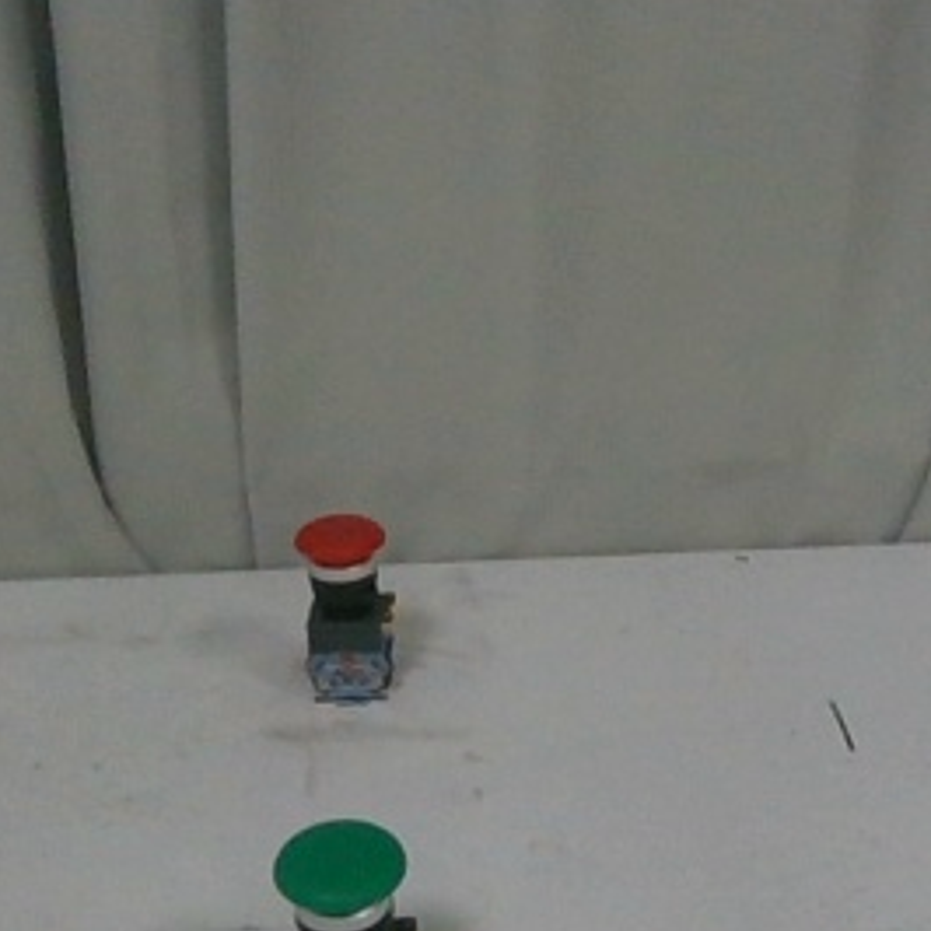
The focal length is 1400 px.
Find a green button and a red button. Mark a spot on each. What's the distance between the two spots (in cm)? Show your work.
Green button: at (337, 869), depth ≈ 39.4 cm
Red button: at (337, 544), depth ≈ 57.7 cm
Offset across the image ≈ 10.8 cm
Depth offset = 57.7 − 39.4 = 18.3 cm
Distance = √(offset across the image² + depth offset²) = √(10.8² + 18.3²) = 21.2 cm
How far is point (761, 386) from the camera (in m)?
0.654
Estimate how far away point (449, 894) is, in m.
0.500
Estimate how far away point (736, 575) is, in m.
0.693
